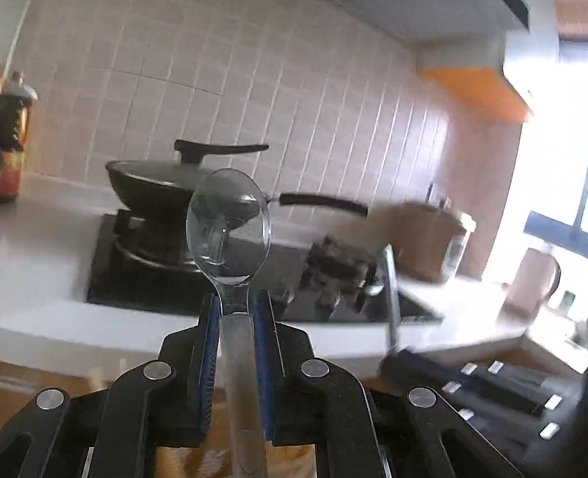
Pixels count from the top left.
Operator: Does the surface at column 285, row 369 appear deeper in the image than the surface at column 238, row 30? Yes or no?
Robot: No.
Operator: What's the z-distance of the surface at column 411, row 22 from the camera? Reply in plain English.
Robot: About 90 centimetres.
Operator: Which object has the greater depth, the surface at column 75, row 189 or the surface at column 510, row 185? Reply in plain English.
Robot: The surface at column 510, row 185 is more distant.
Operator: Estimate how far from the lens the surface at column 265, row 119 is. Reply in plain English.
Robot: 92 centimetres, roughly.
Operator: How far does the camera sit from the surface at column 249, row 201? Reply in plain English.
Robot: Approximately 15 centimetres.
